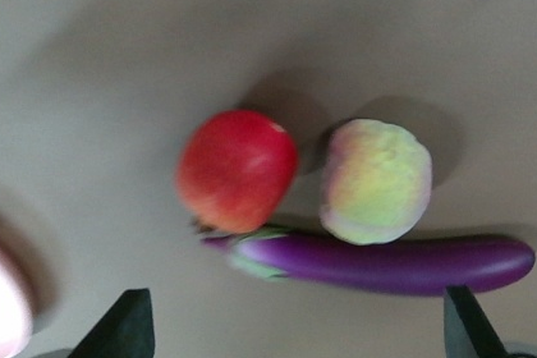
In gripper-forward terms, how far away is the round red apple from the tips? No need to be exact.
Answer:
around 131 mm
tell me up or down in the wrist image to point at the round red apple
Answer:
up
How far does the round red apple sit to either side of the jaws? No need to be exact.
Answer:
left by 42 mm
